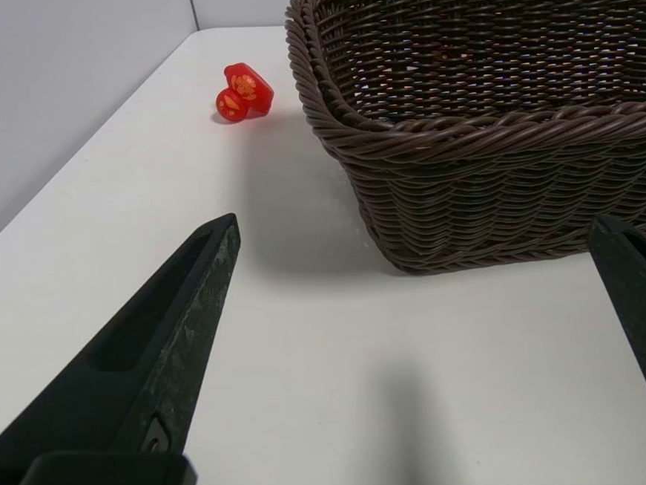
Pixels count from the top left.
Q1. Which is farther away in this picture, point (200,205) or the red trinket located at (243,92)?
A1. red trinket located at (243,92)

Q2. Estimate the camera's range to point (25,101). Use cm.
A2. 39.7

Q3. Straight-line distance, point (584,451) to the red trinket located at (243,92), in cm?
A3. 40.2

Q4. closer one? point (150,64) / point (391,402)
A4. point (391,402)

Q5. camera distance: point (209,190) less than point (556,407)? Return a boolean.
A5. false

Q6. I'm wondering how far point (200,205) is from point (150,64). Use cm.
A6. 32.0

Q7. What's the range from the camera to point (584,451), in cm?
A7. 20.8

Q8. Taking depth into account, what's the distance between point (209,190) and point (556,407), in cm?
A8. 29.0

